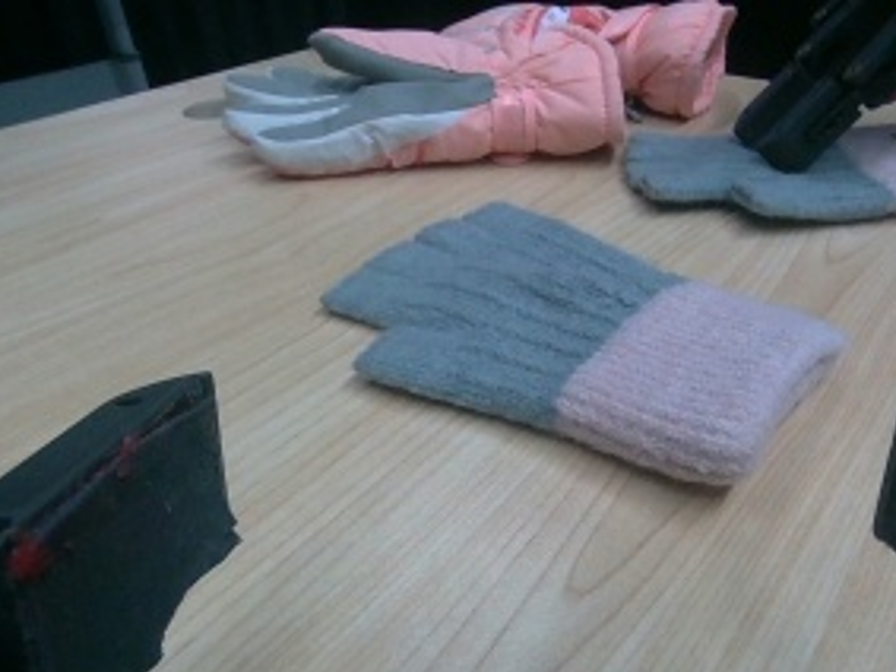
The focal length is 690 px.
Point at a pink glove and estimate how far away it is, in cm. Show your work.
Location: (444, 99)
Endpoints: (229, 102), (621, 97)
Span in pixels = sqrt((621 - 229)^2 + (102 - 97)^2) = 392 px
Actual span: about 21.2 cm
Distance from the camera = focal length * actual span / span in pixels = 690 * 21.2 / 392 = 37.3 cm
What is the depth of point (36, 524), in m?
0.06
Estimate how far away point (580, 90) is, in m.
0.33
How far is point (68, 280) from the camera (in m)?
0.27
